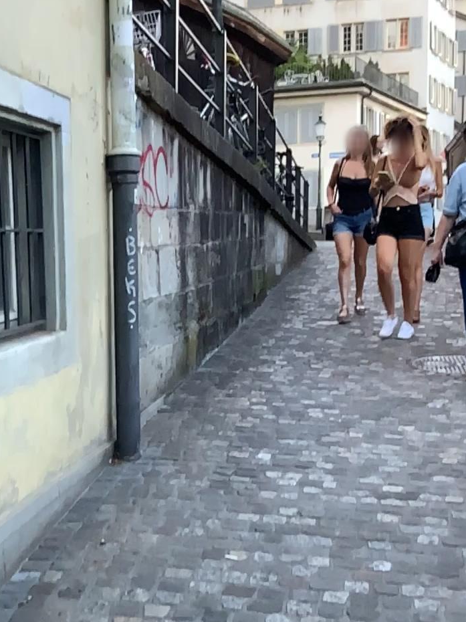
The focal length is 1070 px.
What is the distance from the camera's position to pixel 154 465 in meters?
4.75

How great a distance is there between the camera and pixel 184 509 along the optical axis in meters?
4.15

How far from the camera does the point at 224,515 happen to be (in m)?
4.09

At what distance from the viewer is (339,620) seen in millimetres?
3155

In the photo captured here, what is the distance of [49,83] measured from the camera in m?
4.02

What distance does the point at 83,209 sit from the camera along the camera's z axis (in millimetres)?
4462

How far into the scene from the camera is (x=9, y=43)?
11.7 feet

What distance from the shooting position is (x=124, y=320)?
16.0 feet
